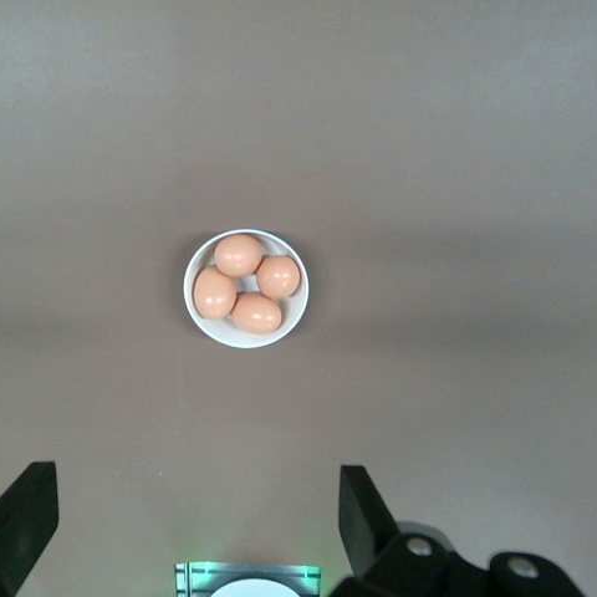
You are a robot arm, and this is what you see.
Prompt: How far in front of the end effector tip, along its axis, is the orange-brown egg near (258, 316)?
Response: 30.2 centimetres

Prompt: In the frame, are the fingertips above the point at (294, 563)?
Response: yes

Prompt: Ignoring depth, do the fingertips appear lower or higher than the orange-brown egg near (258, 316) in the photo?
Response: lower

